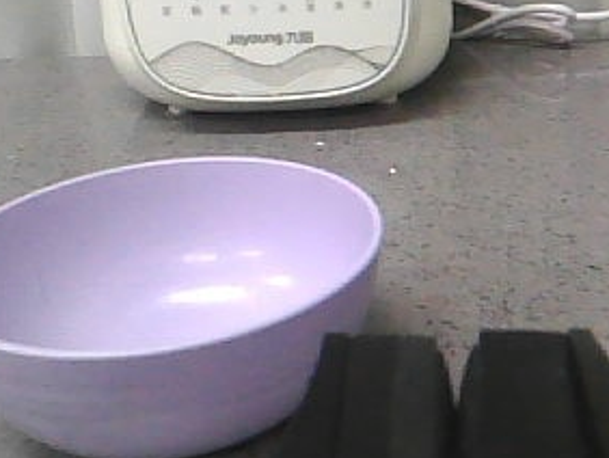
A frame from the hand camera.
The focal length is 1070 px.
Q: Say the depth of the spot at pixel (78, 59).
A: 76.8 cm
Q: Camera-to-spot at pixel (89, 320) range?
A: 38.4 cm
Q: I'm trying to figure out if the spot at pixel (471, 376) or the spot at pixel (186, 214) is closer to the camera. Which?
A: the spot at pixel (471, 376)
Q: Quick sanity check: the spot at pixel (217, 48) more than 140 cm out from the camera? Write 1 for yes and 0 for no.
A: 0
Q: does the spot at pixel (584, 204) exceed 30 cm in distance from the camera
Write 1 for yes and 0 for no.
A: 1
